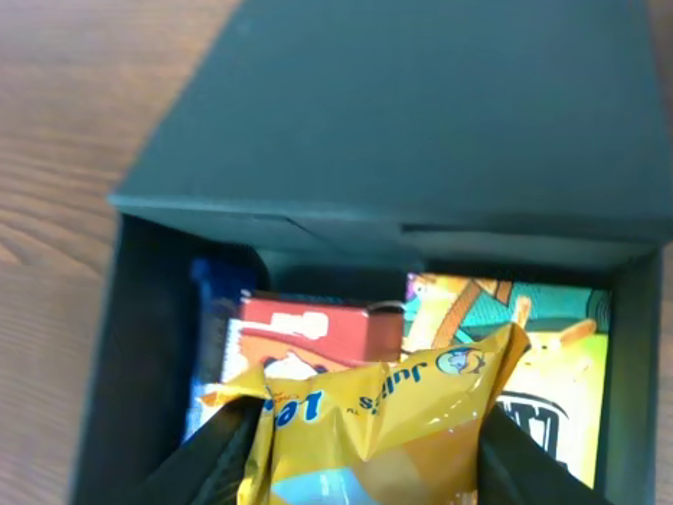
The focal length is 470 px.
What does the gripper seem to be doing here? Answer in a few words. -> Moving a snack packet at a box
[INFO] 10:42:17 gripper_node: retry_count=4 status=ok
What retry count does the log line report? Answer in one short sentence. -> The log line reports a retry count of 4.
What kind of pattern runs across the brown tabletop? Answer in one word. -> Woodgrain
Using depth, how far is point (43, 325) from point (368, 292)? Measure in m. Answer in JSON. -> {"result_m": 0.216}
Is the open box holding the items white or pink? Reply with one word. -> Black
